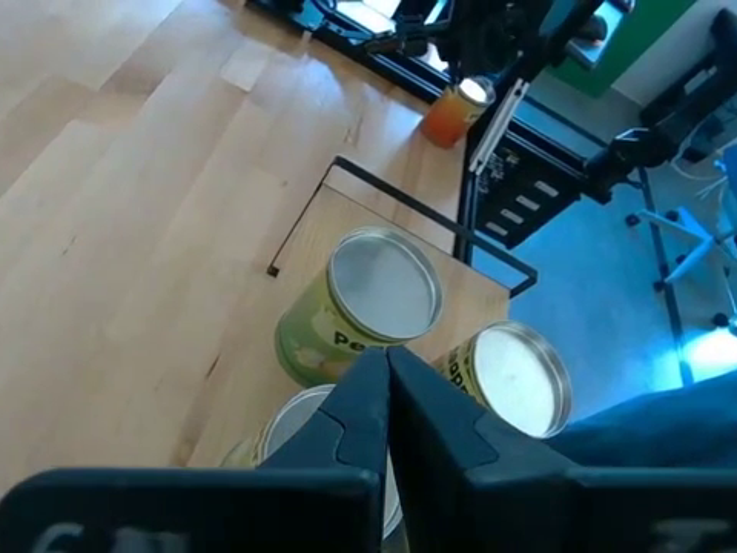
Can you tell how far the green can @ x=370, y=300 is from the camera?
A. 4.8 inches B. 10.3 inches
B
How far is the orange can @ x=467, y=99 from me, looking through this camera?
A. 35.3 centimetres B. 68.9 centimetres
B
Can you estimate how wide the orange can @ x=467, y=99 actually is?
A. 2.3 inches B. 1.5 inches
A
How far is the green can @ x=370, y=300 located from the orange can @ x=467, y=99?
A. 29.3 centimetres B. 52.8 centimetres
B
